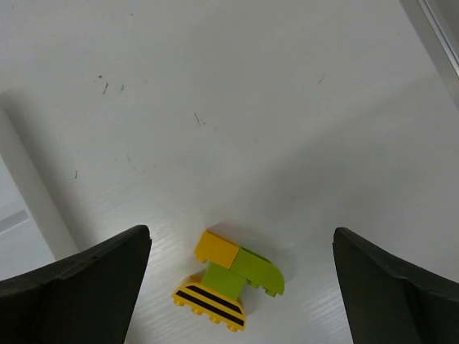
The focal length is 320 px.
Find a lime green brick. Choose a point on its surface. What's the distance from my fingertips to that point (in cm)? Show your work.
Where the fingertips would meet: pixel (239, 234), depth ≈ 14.9 cm
Lime green brick: pixel (218, 279), depth ≈ 25.0 cm
Forward = object depth - fingertip depth = 25.0 - 14.9 = 10.1 cm
Right of the fingertips ≈ -2.1 cm
Down from the fingertips ≈ 4.8 cm
Straight-line distance = √(forward² + right² + down²) = √(10.1² + (-2.1)² + 4.8²) = 11.4 cm
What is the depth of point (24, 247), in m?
0.262
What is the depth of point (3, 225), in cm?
26.1
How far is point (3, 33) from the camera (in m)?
0.274
